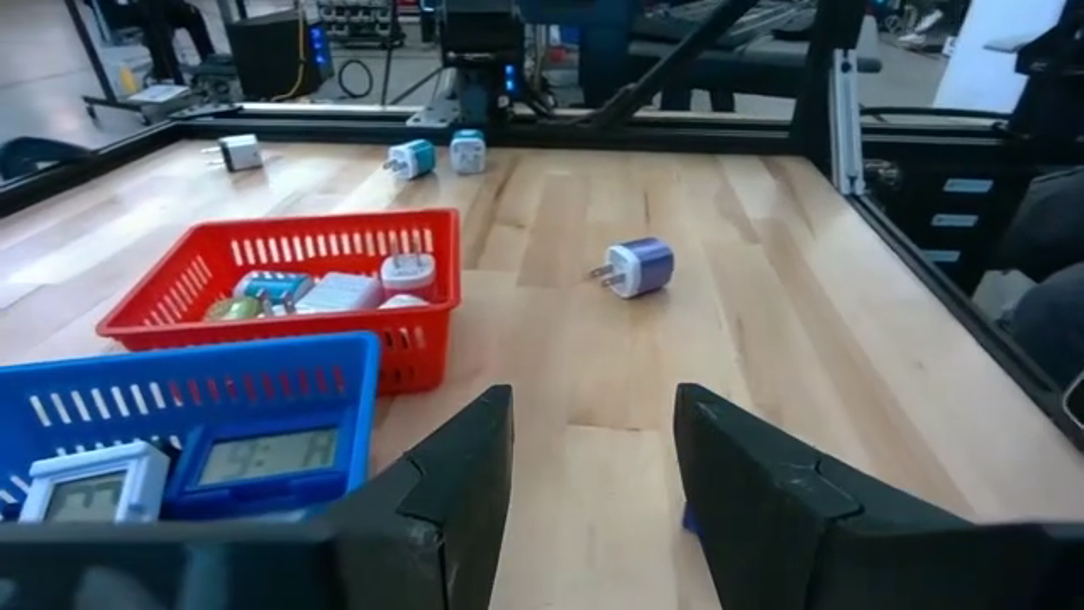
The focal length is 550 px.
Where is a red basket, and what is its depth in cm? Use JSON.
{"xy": [317, 244], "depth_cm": 33.0}
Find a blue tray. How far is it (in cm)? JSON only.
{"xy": [88, 404], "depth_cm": 21.4}
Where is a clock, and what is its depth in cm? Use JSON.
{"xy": [95, 485], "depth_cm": 17.5}
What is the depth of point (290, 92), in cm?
451.5
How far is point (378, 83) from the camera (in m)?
4.799
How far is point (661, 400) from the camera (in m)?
0.275
